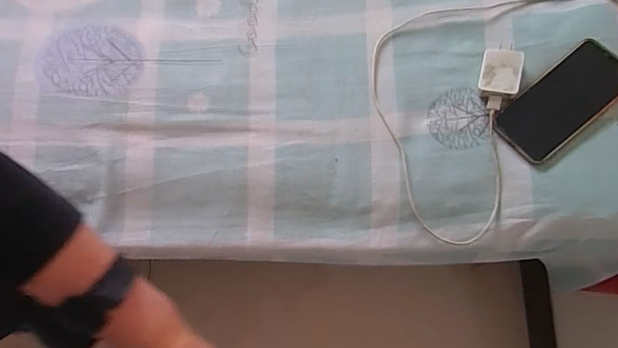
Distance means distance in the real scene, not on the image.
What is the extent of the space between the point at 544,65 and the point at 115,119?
52.7cm

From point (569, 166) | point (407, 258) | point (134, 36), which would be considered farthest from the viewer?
point (407, 258)

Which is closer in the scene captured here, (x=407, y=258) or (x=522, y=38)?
(x=522, y=38)

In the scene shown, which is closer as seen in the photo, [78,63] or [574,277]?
[78,63]

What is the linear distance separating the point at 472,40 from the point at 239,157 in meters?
0.328

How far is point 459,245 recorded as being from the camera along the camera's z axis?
0.497 m

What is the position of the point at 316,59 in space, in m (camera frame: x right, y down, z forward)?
(0.010, -0.146, 0.539)

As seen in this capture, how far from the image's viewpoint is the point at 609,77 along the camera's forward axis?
494mm

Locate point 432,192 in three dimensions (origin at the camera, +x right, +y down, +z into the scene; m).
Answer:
(0.146, 0.022, 0.504)

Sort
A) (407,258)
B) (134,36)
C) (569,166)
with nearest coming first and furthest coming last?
1. (569,166)
2. (134,36)
3. (407,258)

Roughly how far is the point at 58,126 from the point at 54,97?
0.039m

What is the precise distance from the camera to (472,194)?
50.1 cm

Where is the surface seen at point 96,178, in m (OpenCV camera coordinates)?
(-0.256, 0.005, 0.512)

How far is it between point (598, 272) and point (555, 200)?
18.5cm

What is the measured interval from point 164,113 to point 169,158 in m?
0.056

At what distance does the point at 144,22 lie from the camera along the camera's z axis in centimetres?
54.7

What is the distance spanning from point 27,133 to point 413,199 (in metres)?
0.472

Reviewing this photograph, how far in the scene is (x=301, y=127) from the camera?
521 millimetres

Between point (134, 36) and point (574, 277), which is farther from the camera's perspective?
point (574, 277)

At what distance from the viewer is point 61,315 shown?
32.9 cm

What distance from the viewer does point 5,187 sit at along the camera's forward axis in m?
0.287

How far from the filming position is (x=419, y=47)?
0.541 meters

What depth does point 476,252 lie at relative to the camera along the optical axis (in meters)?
0.551
